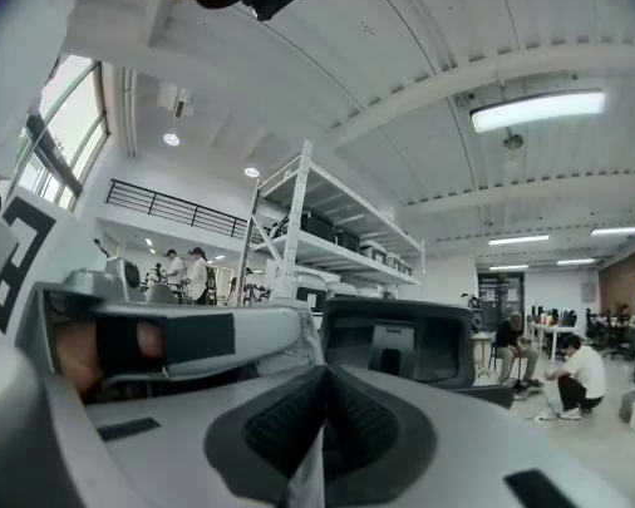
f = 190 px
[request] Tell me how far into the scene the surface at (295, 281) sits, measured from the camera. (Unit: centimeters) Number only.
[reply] 107.8
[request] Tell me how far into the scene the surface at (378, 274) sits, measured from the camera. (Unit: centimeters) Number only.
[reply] 168.2
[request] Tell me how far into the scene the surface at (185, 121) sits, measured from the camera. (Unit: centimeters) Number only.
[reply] 396.8
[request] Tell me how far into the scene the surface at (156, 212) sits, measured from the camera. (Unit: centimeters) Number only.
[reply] 500.8
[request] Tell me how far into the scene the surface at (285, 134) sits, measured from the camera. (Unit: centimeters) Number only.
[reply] 166.0
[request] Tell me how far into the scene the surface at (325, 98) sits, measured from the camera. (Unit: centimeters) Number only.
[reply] 152.5
